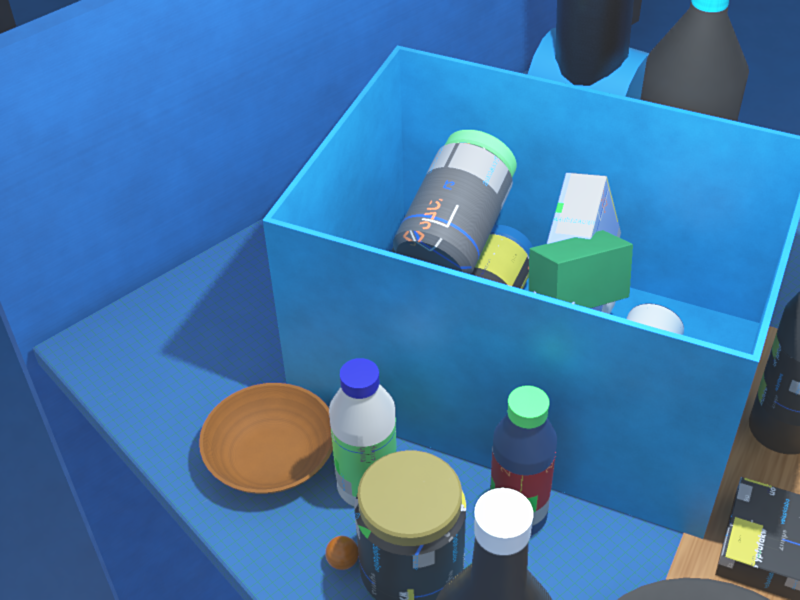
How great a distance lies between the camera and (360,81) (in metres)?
1.207

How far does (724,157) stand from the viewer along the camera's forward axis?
0.967 metres

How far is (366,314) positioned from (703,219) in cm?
33.8

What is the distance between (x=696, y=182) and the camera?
0.996m

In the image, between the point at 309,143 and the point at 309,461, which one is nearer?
the point at 309,461

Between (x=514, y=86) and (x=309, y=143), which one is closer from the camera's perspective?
(x=514, y=86)

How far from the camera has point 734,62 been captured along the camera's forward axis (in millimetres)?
953

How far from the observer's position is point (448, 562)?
0.841m

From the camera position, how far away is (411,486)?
2.728ft

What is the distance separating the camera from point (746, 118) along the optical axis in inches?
101.98

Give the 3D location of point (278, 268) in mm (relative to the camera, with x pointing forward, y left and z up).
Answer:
(903, 98, 25)

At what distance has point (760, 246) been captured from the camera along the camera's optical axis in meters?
1.015

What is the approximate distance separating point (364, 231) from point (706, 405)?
39.6 centimetres

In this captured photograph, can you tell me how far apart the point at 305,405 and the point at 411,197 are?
0.268 meters

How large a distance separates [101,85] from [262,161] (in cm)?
22.6

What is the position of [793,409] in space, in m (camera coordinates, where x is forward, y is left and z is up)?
(0.932, -0.326, -0.091)

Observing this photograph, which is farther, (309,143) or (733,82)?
(309,143)
